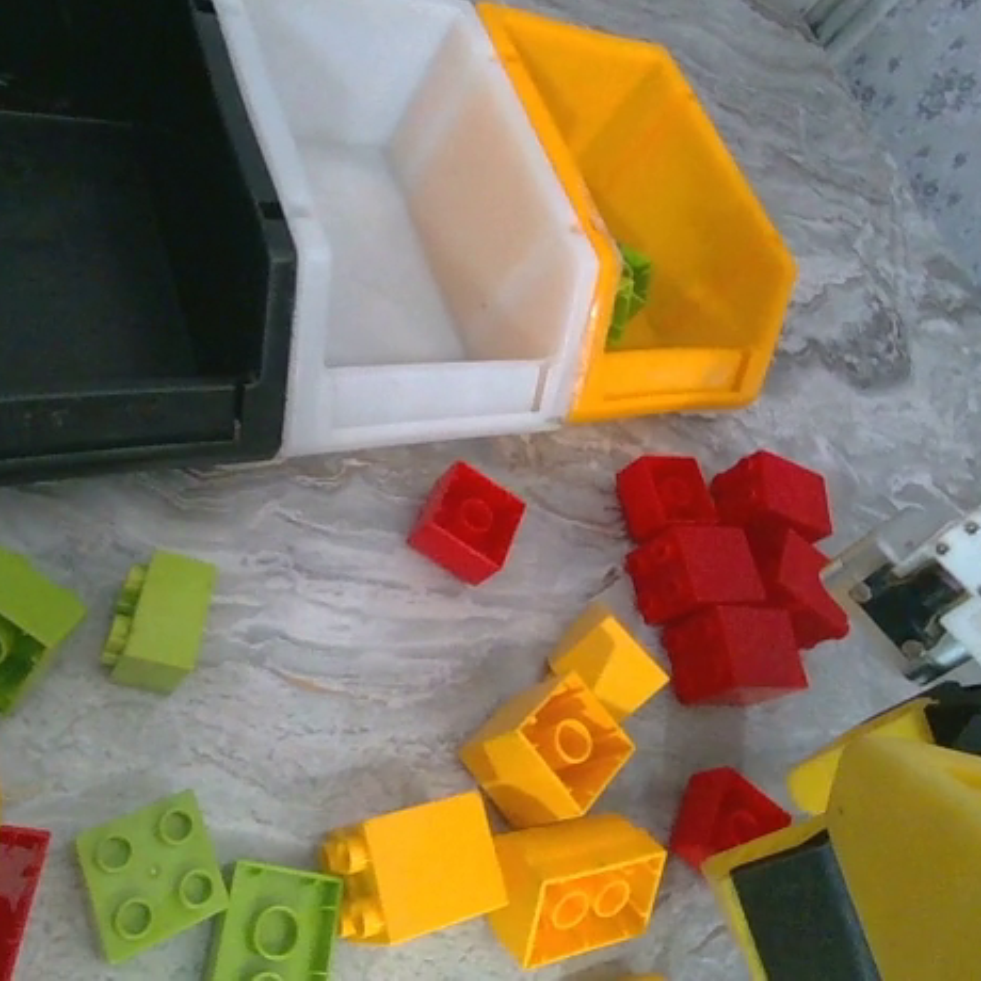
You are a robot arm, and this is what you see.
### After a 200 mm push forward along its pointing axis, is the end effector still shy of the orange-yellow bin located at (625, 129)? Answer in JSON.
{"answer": true}

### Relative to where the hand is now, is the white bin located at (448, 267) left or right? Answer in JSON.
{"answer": "right"}

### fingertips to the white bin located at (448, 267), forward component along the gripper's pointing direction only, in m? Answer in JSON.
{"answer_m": 0.310}

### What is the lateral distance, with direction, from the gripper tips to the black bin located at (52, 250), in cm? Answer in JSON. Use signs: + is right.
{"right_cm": -13.0}

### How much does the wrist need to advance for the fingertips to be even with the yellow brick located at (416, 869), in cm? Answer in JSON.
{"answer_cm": 9.0}

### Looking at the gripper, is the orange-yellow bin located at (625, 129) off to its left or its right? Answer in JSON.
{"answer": "right"}

